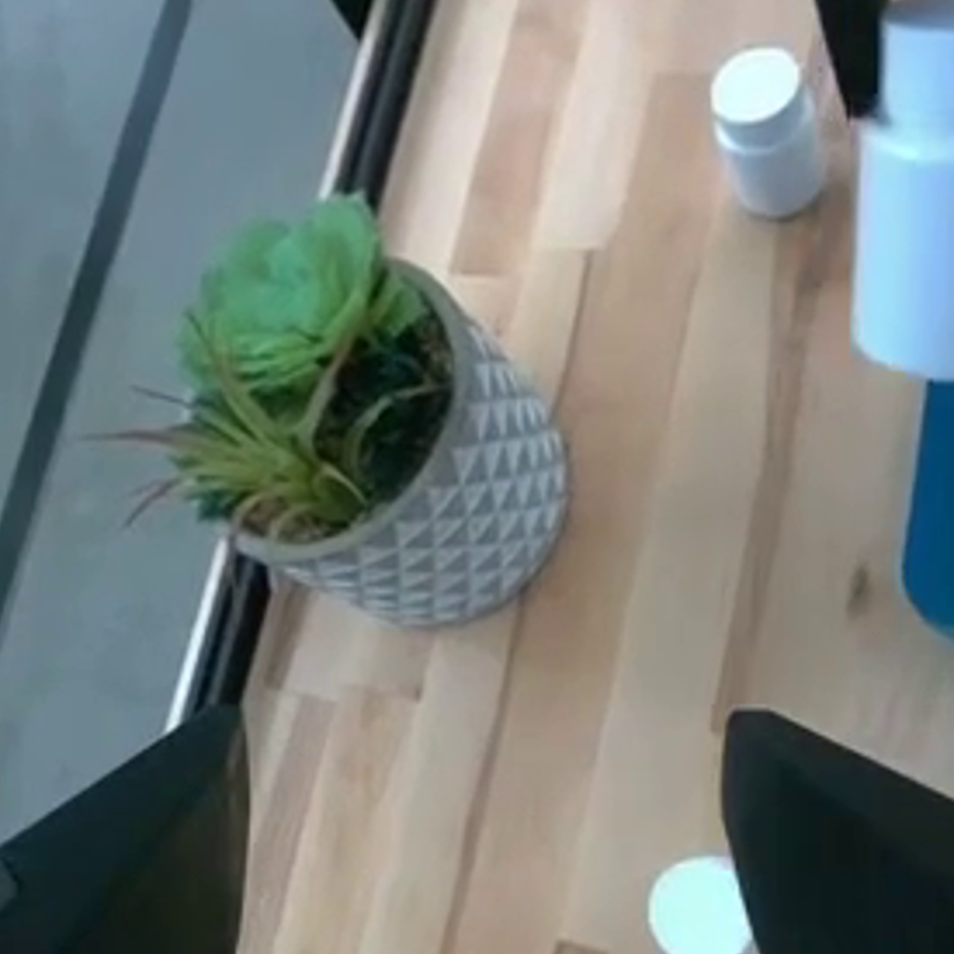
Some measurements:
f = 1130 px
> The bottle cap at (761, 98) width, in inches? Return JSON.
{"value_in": 1.4}
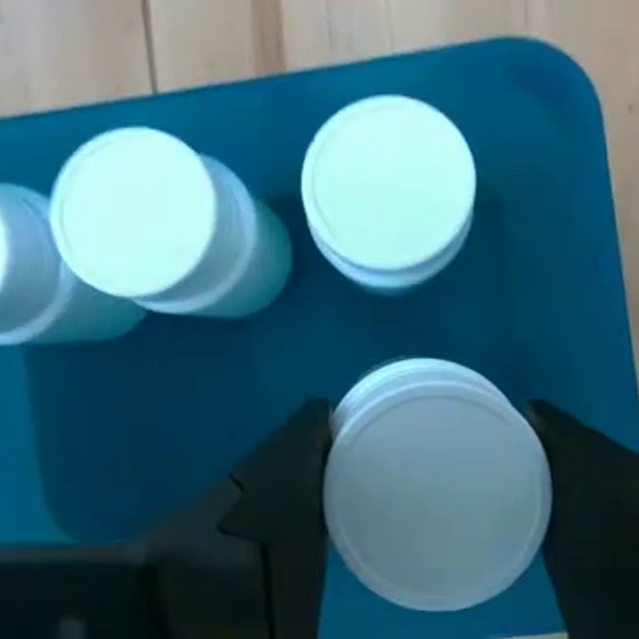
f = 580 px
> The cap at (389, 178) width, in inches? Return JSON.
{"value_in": 1.4}
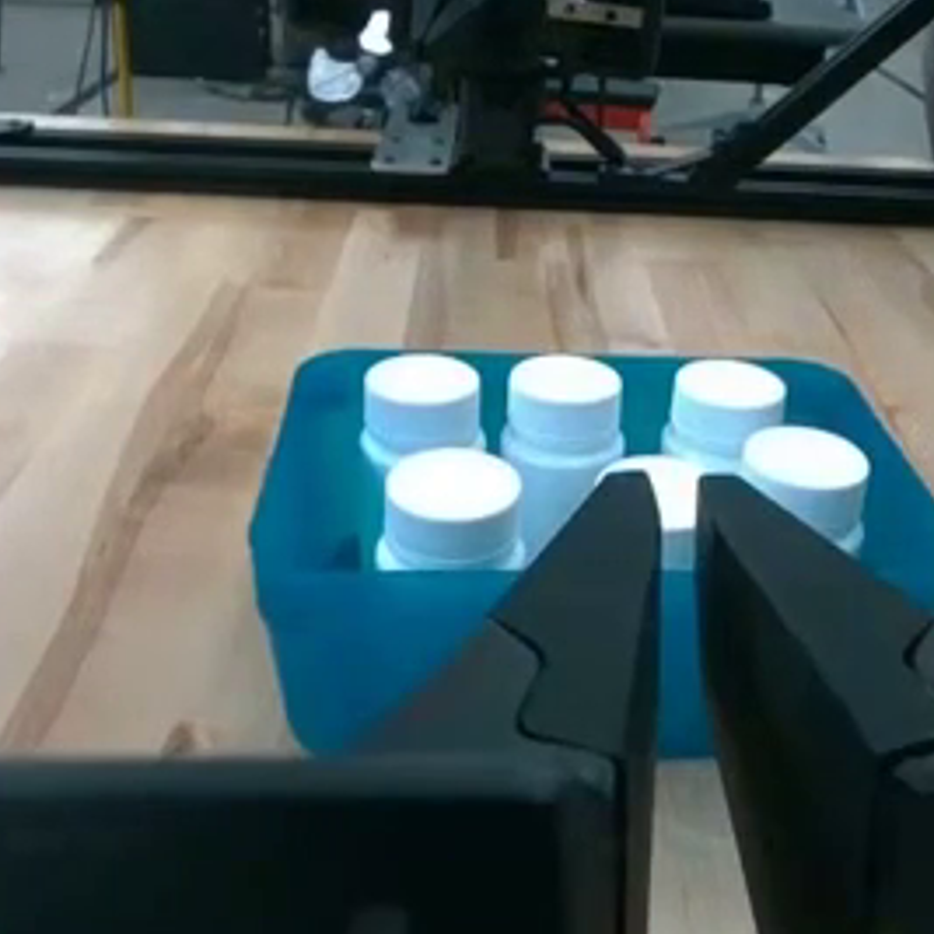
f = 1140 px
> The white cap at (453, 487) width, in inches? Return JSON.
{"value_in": 1.3}
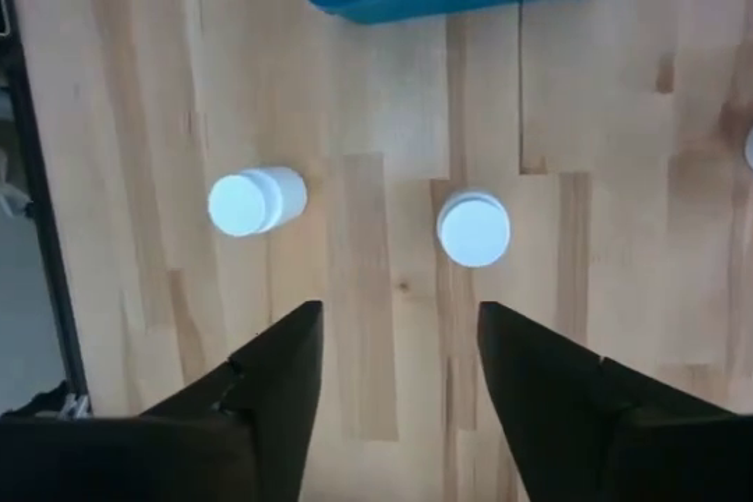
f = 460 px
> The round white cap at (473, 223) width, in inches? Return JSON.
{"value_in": 1.4}
